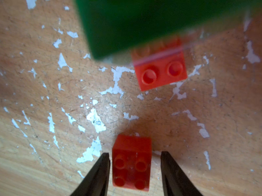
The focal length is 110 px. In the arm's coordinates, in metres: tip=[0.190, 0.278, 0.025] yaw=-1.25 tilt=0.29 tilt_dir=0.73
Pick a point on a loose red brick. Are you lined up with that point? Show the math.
Loose red brick: at (132, 163)
Spot straight below the gripper: (135, 158)
Offset right in the image ≈ -0.002 m
Offset up in the image ≈ 0.003 m
Image right, in the arm's axes = (cos(yaw), sin(yaw)) = (cos(-1.25), sin(-1.25)) = (0.315, -0.949)
Image up, in the arm's axes = (-sin(yaw), cos(yaw)) = (0.949, 0.315)
Move = offset right · image right + offset up · image up = -0.002 · (0.315, -0.949) + 0.003 · (0.949, 0.315) = (0.002, 0.003) m
Target = tip + move = (0.190, 0.278) + (0.002, 0.003) = (0.192, 0.281) m
Length of the move = √(0.002² + 0.003²) = 0.004 m
Lined up (within 0.02 m)? 0.004 < 0.02, so yes
